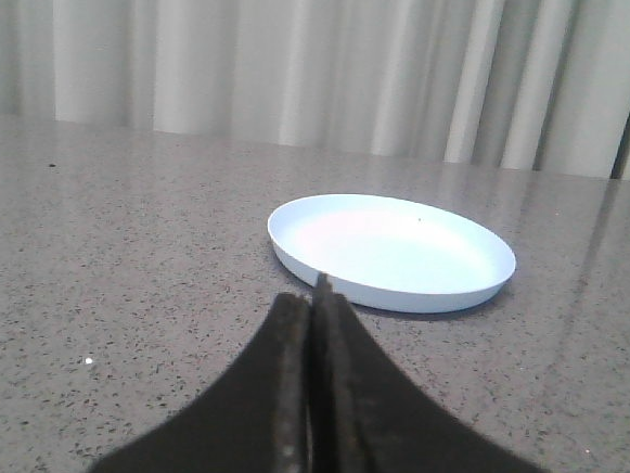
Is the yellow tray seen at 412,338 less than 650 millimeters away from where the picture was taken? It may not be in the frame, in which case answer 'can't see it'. can't see it
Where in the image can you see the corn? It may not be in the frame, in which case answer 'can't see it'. can't see it
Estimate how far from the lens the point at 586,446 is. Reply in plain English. Roughly 243 millimeters.
